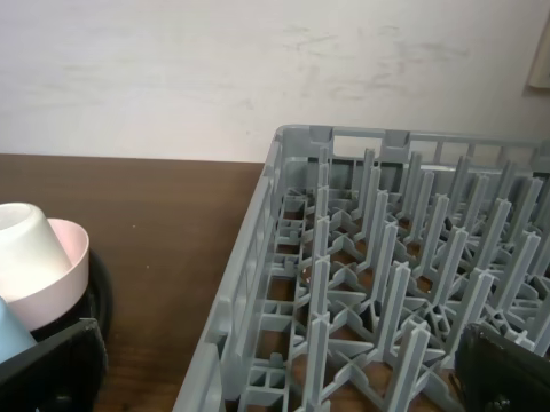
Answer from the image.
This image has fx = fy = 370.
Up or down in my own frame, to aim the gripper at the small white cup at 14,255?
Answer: down
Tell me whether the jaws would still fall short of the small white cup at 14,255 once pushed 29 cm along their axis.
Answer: no
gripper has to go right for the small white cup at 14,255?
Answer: no
